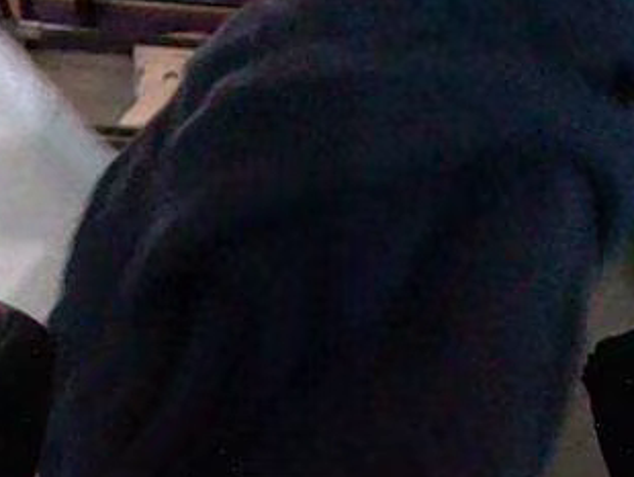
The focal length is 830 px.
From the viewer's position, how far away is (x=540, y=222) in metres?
0.103

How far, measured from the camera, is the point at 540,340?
10.1 cm

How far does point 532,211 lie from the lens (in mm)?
103

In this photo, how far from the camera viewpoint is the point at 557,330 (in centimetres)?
10.2

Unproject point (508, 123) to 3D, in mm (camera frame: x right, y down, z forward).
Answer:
(23, -14, 105)

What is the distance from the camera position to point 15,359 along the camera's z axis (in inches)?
3.31

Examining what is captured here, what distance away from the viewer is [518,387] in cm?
10.0

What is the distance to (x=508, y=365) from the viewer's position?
0.101m

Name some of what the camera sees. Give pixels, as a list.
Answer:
- navy garment (346, 389)

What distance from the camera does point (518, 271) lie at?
10.1 cm
